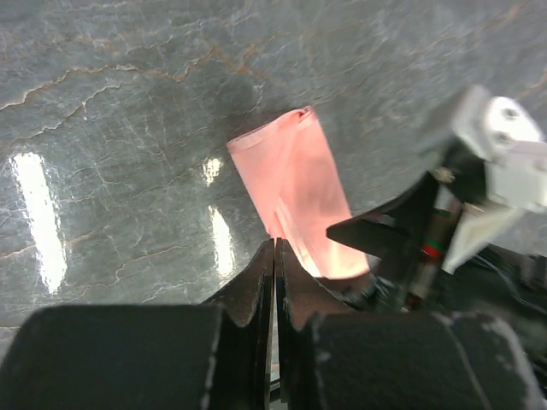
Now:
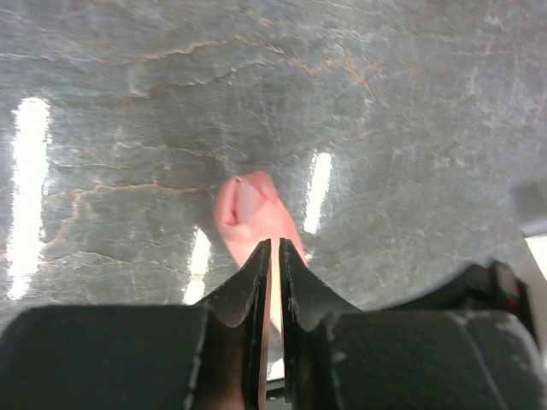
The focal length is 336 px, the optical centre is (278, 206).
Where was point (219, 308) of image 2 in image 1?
on the gripper
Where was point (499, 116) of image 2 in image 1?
[428, 54]
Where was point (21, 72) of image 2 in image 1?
out of view
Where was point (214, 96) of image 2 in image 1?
[71, 137]
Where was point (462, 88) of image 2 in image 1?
[371, 38]
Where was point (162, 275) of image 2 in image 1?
hidden
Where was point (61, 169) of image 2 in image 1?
out of view
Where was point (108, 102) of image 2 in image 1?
out of view
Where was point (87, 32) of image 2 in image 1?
out of view
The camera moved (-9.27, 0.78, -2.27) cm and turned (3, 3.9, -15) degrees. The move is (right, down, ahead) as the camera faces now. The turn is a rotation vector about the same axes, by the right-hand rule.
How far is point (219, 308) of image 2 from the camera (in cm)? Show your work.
In image 1: it moves with the camera, so can't triangulate
Estimated depth: about 7.7 cm
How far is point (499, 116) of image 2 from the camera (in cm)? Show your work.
In image 1: (428, 54)
Lens distortion: small
Without the rotation = (428, 54) rotated by (-3, -3.9, 15) degrees = (429, 117)
Disparity in x = 429 - 499 = -70 px
Pixels from centre = 429 - 278 = 151 px
Depth = (focal length * move right - pixels from centre * move ahead) / disparity = (336 * (-9.27) - 151 * (-2.27)) / (-70) = (-3114.72 - (-342.77)) / (-70) = -2771.95 / (-70) = 39.6 cm
